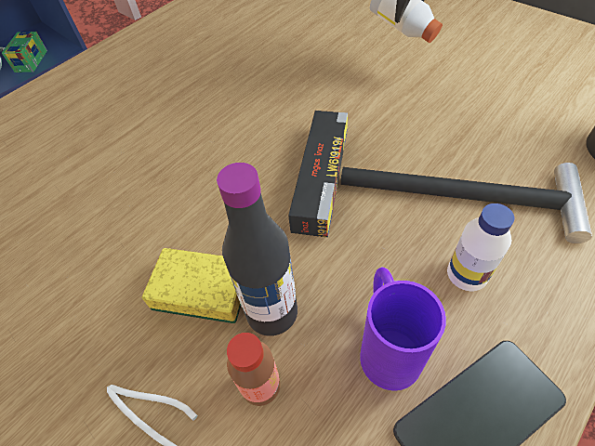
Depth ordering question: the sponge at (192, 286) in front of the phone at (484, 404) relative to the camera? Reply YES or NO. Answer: NO
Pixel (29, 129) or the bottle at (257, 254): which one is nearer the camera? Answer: the bottle at (257, 254)
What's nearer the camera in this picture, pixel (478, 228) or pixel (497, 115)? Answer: pixel (478, 228)
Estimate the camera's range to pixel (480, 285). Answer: approximately 0.493 m
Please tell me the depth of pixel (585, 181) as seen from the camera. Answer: approximately 0.585 m
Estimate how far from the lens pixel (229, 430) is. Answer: approximately 0.431 m
